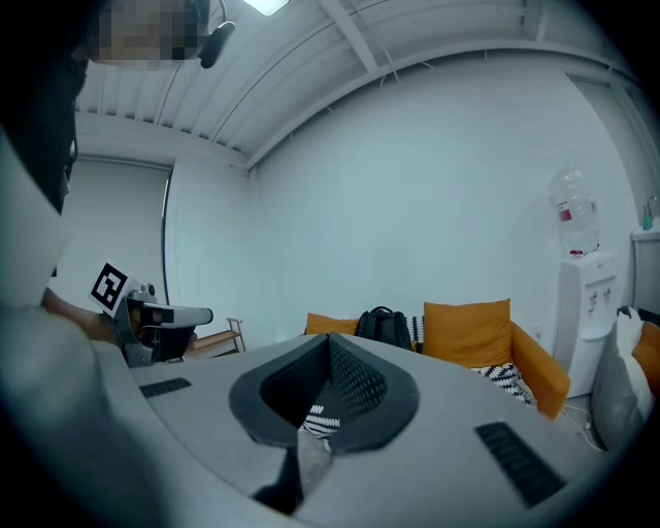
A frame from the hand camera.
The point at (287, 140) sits 1.51 meters from the camera.
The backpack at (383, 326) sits 0.82 meters from the camera.
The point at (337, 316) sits 1.26 meters from the camera.
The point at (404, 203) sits 0.96 meters from the camera.
